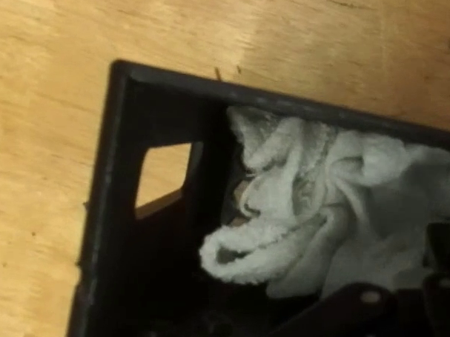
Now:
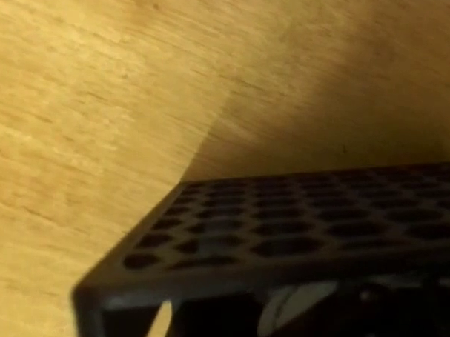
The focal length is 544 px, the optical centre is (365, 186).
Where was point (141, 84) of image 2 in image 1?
[53, 24]
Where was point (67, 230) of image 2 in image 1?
[5, 156]
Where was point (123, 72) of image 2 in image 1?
[37, 15]
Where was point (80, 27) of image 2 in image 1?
out of view
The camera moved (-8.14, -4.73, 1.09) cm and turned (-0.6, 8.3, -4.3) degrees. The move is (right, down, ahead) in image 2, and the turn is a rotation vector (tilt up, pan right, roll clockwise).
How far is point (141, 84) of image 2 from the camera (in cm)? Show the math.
Same point in image 1: (53, 24)
Lens distortion: small
With the camera's turn undone = (53, 24) rotated by (0.6, -8.3, 4.3) degrees = (-48, -28)
Parallax in x = -48 - 141 = -189 px
Pixels from centre = -48 - 365 = -413 px
Depth = (focal length * move right - pixels from centre * move ahead) / parallax = (544 * (-8.14) - (-413) * 1.09) / (-189) = (-4428.16 - (-450.17)) / (-189) = -3977.99 / (-189) = 21.0 cm
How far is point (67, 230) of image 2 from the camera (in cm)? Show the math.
Same point in image 1: (5, 156)
Lens distortion: small
With the camera's turn undone = (5, 156) rotated by (0.6, -8.3, 4.3) degrees = (-118, 113)
Parallax in x = -118 - 67 = -185 px
Pixels from centre = -118 - 365 = -483 px
Depth = (focal length * move right - pixels from centre * move ahead) / parallax = (544 * (-8.14) - (-483) * 1.09) / (-185) = (-4428.16 - (-526.47)) / (-185) = -3901.69 / (-185) = 21.1 cm
